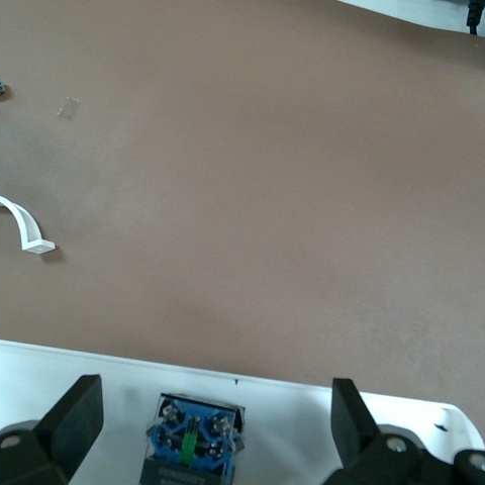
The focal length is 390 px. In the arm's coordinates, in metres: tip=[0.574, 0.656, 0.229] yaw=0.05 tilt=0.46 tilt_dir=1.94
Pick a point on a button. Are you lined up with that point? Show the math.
Button: at (192, 443)
Where the gripper would land: (228, 384)
Gap right in the image ≈ -0.011 m
Gap up in the image ≈ -0.021 m
Image right, in the arm's axes = (cos(yaw), sin(yaw)) = (cos(0.05), sin(0.05)) = (0.999, 0.050)
Image up, in the arm's axes = (-sin(yaw), cos(yaw)) = (-0.050, 0.999)
Move = gap right · image right + gap up · image up = -0.011 · (0.999, 0.050) + (-0.021) · (-0.050, 0.999) = (-0.010, -0.022) m
Target = tip + move = (0.574, 0.656) + (-0.010, -0.022) = (0.564, 0.634) m
Length of the move = √((-0.010)² + (-0.022)²) = 0.024 m
Lined up (within 0.02 m)? 0.024 ≥ 0.02, so no
